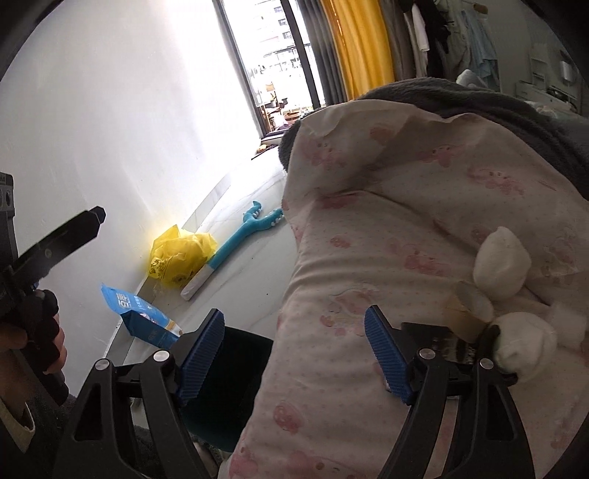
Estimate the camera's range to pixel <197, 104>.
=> 121.9 cm
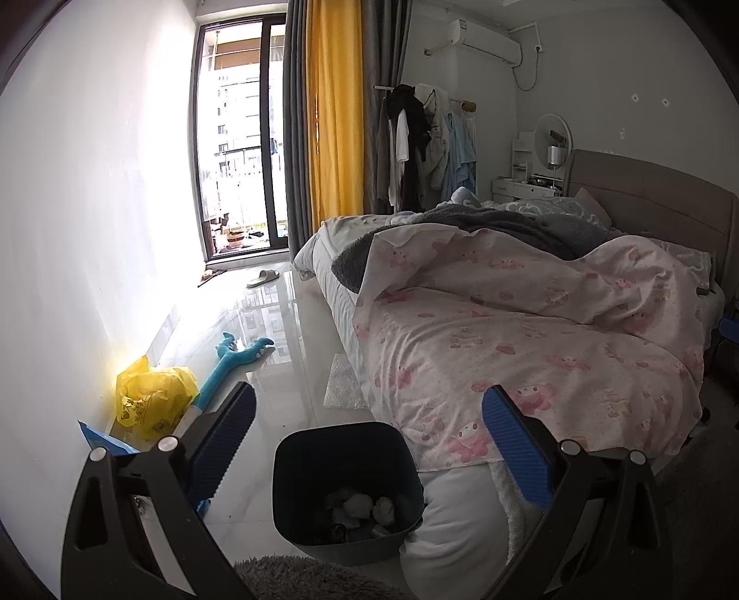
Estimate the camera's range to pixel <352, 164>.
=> 193.5 cm
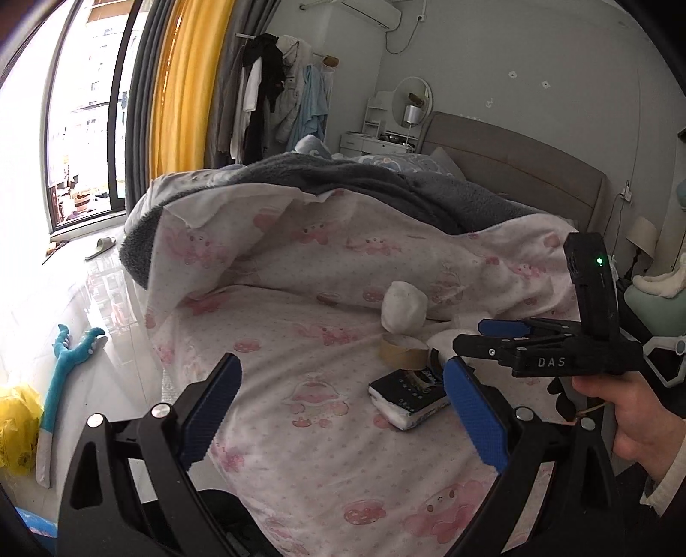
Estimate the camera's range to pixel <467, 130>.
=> 168.6 cm
